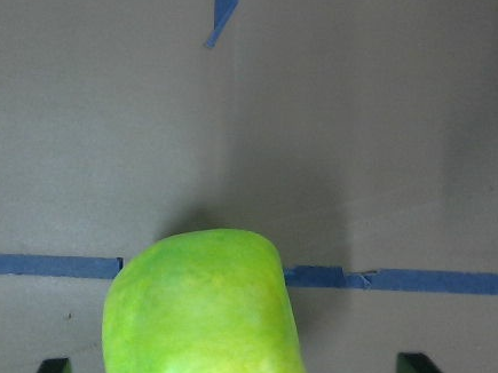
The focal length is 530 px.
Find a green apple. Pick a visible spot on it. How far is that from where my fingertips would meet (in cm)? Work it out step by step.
Where the fingertips would meet: pixel (230, 367), depth ≈ 16.0 cm
Green apple: pixel (205, 370), depth ≈ 17.3 cm
Forward = object depth − fingertip depth = 17.3 − 16.0 = 1.3 cm
Right of the fingertips ≈ -0.7 cm
Down from the fingertips ≈ 0.5 cm
Straight-line distance = √(forward² + right² + down²) = √(1.3² + (-0.7)² + 0.5²) = 1.6 cm
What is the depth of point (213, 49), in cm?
22.4
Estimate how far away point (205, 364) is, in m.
0.173
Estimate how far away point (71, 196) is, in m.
0.241
